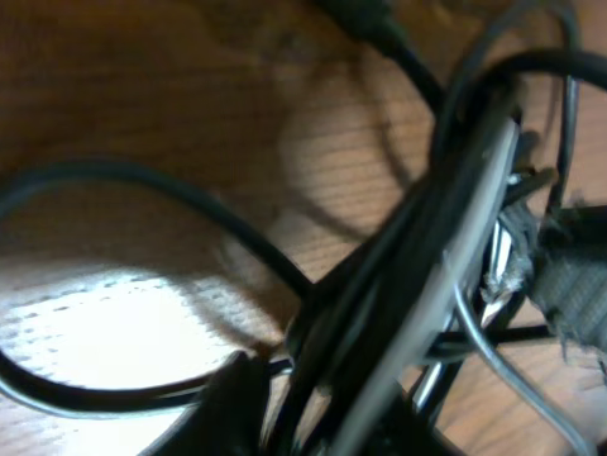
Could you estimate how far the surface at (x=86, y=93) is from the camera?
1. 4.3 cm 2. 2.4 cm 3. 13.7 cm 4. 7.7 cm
4. 7.7 cm
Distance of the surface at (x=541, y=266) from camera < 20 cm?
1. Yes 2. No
1. Yes
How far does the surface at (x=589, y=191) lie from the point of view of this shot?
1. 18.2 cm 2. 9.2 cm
1. 18.2 cm
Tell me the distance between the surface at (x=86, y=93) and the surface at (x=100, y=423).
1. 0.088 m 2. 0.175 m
1. 0.088 m
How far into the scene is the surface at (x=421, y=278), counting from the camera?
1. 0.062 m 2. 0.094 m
1. 0.062 m
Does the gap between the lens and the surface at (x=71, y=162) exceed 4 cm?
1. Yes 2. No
1. Yes
